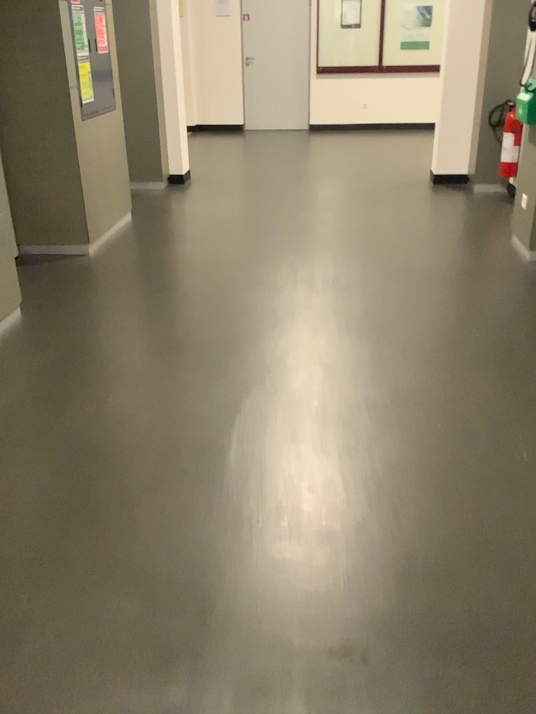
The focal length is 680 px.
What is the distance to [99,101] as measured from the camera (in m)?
4.77

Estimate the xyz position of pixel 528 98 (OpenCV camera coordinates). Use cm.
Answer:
(168, -167, 436)

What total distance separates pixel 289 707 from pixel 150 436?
1.25m

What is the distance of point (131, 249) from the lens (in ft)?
15.6

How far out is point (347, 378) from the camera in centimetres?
301

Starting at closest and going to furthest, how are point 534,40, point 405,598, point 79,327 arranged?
point 405,598 < point 79,327 < point 534,40

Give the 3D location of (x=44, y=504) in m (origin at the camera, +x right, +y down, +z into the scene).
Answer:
(-0.74, 0.49, 2.27)

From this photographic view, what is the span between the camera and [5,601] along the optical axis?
1.89 meters

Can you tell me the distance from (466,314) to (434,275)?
62cm

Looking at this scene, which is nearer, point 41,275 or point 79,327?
point 79,327

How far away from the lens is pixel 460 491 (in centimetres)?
231

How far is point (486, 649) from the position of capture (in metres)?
1.73

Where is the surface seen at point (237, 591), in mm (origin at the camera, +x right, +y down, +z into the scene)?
(-83, 644, 1908)

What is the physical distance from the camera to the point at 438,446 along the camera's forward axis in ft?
8.37

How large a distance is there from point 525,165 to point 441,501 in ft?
10.00

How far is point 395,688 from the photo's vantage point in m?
1.64

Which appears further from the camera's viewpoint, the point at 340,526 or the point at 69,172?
the point at 69,172

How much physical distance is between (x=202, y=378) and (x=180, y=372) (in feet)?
0.41

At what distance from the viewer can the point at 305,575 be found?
196cm

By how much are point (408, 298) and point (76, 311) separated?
1.86 meters

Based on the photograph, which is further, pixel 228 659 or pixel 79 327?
pixel 79 327

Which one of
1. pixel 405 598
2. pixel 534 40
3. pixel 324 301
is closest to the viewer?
pixel 405 598

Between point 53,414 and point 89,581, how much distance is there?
0.99m
